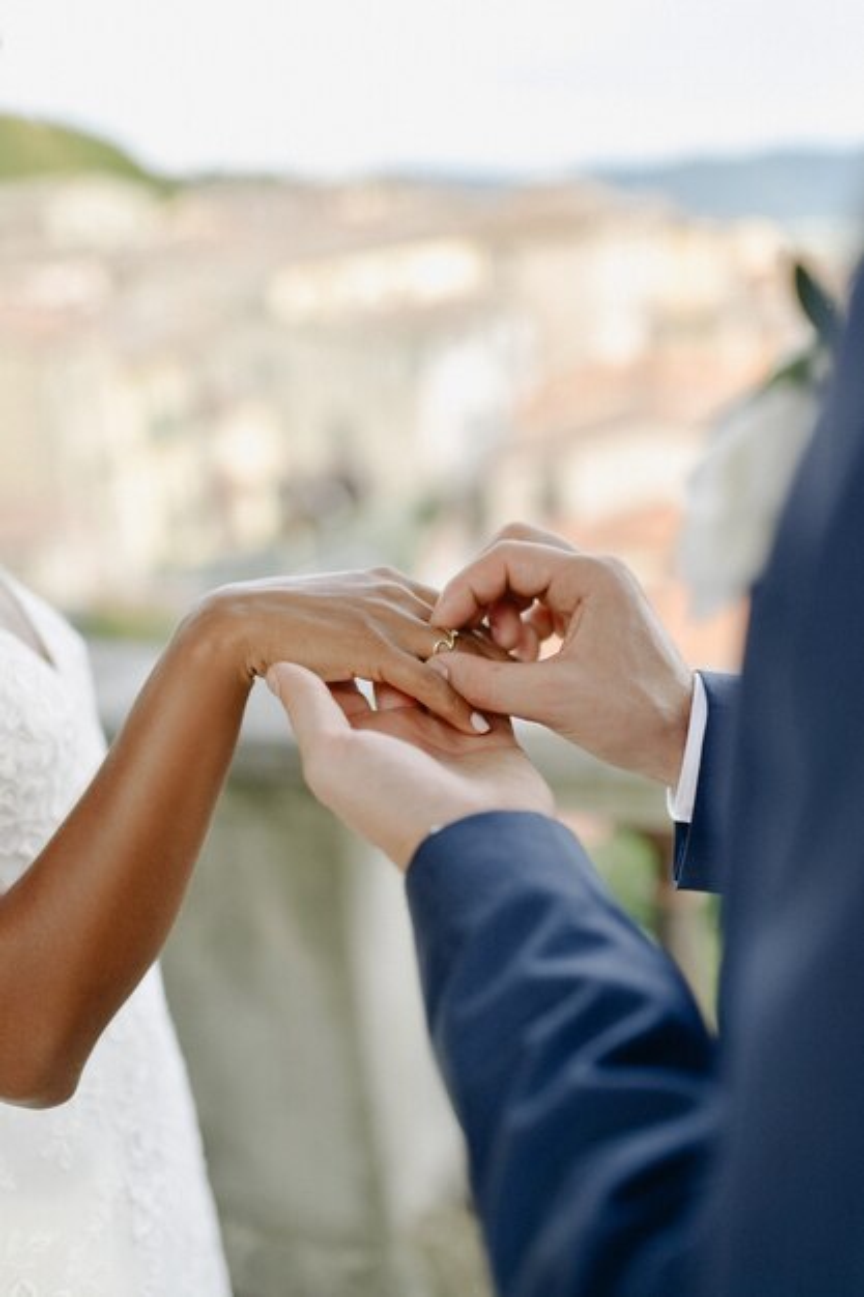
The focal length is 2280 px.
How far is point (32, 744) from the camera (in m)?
1.235
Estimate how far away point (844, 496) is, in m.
0.711
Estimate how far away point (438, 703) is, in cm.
114.7
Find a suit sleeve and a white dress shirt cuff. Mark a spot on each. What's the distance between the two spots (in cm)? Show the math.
Suit sleeve: at (709, 792), depth ≈ 110.4 cm
White dress shirt cuff: at (690, 757), depth ≈ 111.6 cm
Gap in the image plane ≈ 1.8 cm
Depth gap = 111.6 - 110.4 = 1.2 cm
Distance = √(gap in the image plane² + depth gap²) = √(1.8² + 1.2²) = 2.2 cm
